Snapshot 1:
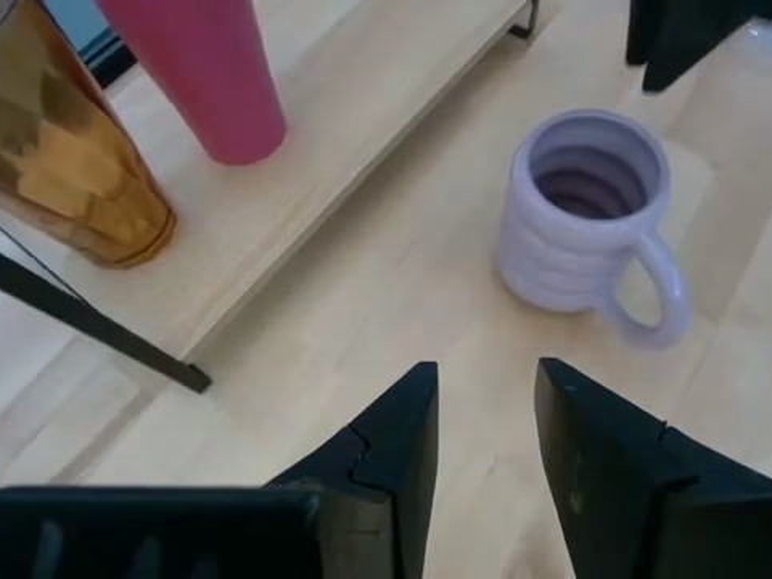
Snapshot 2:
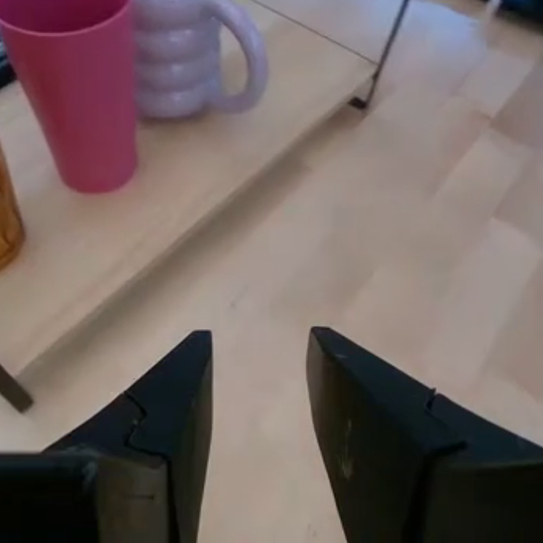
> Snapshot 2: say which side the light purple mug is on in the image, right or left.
left
